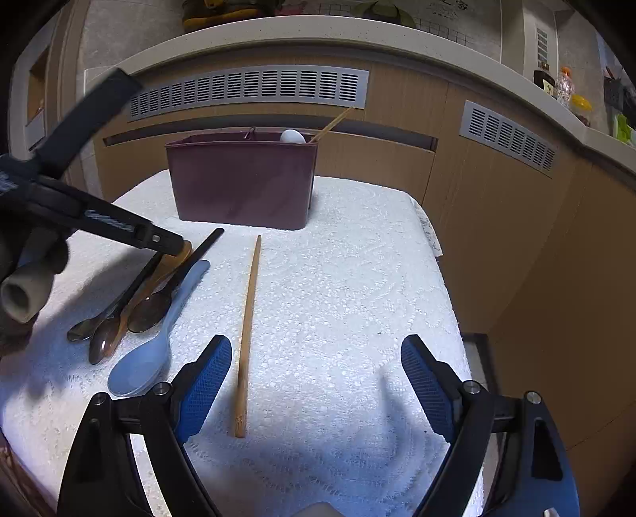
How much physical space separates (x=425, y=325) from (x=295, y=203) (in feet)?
0.608

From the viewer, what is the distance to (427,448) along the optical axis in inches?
4.33

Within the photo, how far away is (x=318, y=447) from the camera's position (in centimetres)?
11.2

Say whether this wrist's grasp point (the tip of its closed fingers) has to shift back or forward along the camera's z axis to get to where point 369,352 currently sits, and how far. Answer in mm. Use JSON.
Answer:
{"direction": "forward", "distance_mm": 38}

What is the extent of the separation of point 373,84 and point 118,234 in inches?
17.84

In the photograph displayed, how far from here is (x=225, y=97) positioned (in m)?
0.385

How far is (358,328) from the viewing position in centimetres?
18.5

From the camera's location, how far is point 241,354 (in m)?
0.157

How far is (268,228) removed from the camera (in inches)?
11.43

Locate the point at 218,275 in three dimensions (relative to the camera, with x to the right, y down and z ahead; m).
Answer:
(-0.092, 0.005, 0.218)

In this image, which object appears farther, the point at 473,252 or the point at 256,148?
the point at 473,252

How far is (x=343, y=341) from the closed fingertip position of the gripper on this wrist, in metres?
0.052

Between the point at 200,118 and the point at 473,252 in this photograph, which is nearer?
the point at 200,118

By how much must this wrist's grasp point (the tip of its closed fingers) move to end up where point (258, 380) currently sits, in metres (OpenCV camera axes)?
(-0.039, 0.035, 0.014)

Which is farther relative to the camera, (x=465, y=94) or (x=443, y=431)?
(x=465, y=94)

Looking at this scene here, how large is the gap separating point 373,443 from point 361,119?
47.6 cm

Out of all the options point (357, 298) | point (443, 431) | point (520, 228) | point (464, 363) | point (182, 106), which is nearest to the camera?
point (443, 431)

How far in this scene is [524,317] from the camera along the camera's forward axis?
1.707ft

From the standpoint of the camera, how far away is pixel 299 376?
0.149 meters

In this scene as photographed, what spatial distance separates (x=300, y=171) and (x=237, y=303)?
0.149m

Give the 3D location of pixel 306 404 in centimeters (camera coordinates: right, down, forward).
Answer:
(-0.6, 8.2, 13.5)

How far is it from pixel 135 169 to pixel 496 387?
1.300 meters

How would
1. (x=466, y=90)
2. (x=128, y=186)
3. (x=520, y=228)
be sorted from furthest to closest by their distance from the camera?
(x=128, y=186), (x=520, y=228), (x=466, y=90)

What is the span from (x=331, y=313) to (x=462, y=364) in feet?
0.387

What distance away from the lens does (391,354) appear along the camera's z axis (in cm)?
16.8

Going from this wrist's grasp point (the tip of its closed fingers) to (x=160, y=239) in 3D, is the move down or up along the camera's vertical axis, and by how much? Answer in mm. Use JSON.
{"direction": "up", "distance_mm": 61}

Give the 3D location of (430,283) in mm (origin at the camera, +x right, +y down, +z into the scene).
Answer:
(119, 14, 235)
